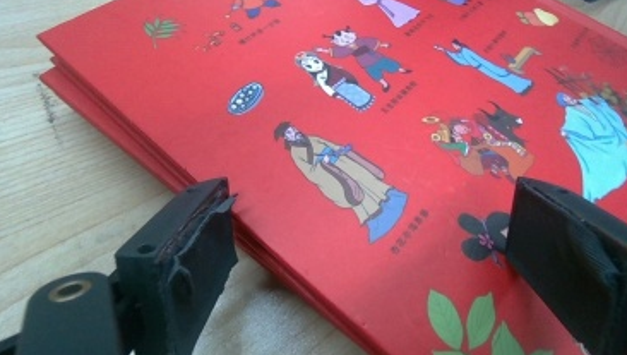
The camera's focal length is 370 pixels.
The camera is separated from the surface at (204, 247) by 7.7 centimeters.
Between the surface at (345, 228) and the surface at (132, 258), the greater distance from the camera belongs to the surface at (345, 228).
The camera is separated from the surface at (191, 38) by 13.2 centimeters.
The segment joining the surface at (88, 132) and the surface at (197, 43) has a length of 5.8 centimeters.
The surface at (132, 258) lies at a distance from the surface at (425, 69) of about 11.0 centimeters.
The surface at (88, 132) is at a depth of 14.8 centimeters.
